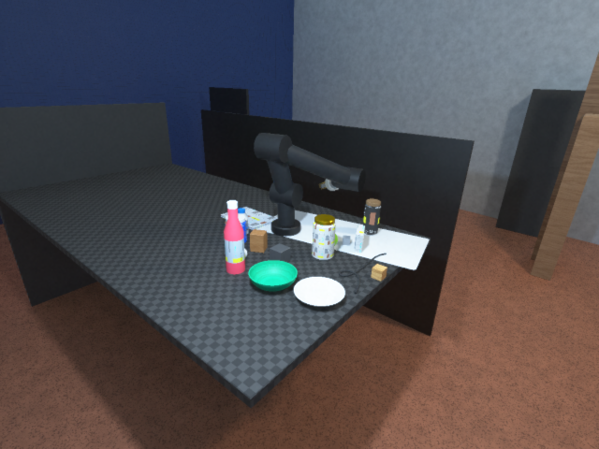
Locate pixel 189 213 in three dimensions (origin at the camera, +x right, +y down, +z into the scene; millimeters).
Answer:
(-500, -49, 1545)

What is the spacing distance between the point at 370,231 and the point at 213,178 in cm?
114.5

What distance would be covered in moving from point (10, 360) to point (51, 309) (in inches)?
15.81

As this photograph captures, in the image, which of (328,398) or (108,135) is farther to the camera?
(108,135)

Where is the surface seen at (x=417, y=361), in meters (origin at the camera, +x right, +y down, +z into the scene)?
(0.587, 0.680, 1.685)

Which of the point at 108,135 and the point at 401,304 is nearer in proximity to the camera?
the point at 401,304

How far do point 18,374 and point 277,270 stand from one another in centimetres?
141.0

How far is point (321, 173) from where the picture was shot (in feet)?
4.222

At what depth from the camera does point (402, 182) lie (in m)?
1.700

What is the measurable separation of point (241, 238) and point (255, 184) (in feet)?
4.587

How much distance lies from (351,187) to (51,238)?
1.169 meters

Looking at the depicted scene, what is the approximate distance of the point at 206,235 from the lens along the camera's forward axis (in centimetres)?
133.8

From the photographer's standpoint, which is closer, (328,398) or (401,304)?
(328,398)

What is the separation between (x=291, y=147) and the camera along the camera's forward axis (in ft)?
3.906

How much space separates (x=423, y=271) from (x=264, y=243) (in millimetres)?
969

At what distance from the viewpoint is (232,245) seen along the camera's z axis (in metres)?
1.035

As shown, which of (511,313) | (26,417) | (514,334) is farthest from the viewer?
(511,313)

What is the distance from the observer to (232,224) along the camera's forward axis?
1020mm

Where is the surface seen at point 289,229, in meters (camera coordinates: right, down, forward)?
(-0.039, 0.020, 1.332)

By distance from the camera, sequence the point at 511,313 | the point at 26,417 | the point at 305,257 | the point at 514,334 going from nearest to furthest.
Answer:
the point at 305,257 → the point at 26,417 → the point at 514,334 → the point at 511,313

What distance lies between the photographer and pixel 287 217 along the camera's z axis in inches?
52.69

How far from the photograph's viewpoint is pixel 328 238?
1.137 meters

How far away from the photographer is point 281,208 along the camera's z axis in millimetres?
1327
